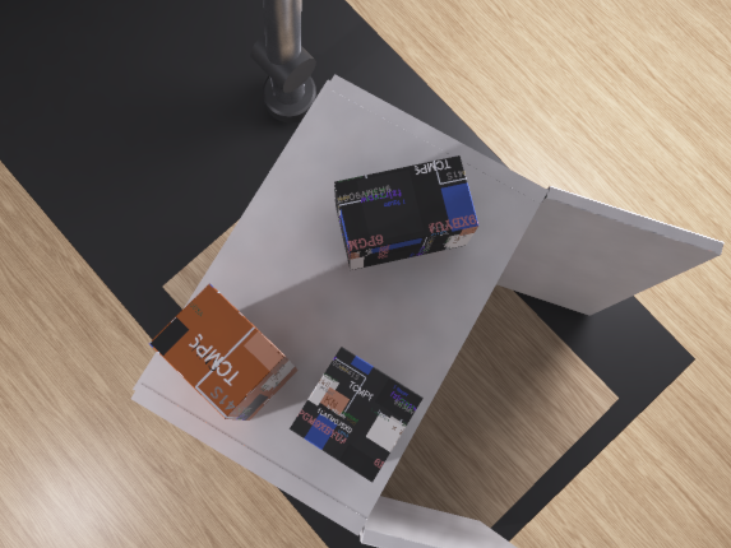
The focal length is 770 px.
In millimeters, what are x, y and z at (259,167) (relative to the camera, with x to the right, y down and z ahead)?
(-173, -174, 1254)

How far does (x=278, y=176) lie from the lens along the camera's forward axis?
792mm

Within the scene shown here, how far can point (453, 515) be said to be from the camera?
1128mm

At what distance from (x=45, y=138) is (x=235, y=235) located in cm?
64.5

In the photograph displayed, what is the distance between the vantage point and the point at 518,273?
3.646 ft

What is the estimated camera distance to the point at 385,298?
2.524 ft

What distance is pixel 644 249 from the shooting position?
84.3 cm

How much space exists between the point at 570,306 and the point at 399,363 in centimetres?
52.5

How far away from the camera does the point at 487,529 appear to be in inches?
40.87

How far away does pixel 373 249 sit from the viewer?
70.1 centimetres

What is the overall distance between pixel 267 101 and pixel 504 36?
957 mm

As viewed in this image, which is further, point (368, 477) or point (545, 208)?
point (545, 208)

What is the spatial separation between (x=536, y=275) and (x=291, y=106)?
0.48 meters

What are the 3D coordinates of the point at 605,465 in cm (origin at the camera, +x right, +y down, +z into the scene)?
(55.0, 44.0, 177.1)

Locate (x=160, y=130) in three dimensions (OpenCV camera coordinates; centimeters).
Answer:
(-33.8, -23.6, 126.2)

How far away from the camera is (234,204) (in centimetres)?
124.0

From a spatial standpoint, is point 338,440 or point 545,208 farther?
point 545,208

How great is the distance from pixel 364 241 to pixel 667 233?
12.71 inches

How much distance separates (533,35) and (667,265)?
1.26 m

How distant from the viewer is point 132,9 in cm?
130.4
